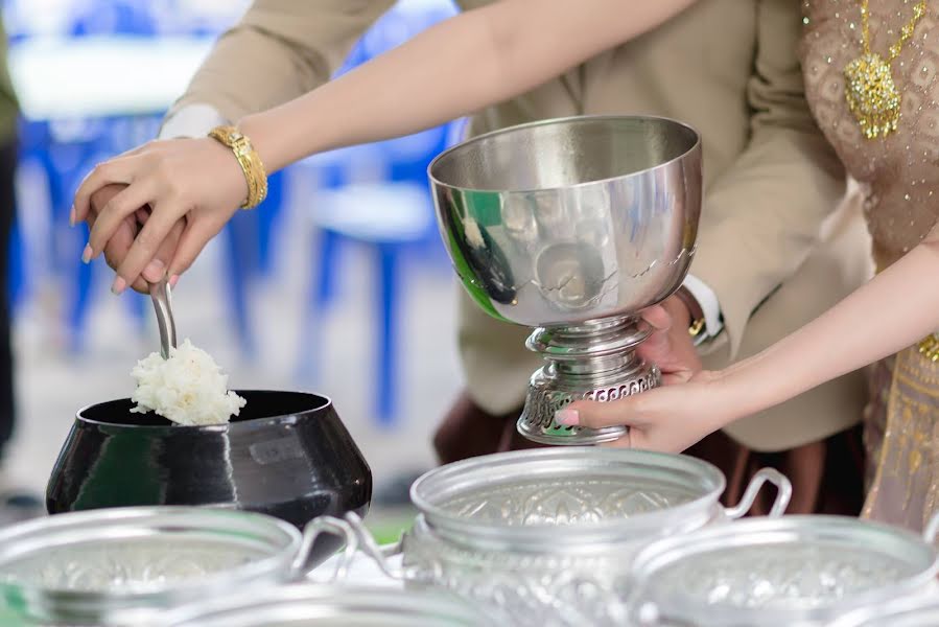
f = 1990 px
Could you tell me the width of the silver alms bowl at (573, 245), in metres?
I'd say 0.2 meters.
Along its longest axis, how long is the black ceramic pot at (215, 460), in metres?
Best guess, 0.2 meters.
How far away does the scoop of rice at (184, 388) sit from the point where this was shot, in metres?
Close to 1.4 meters.
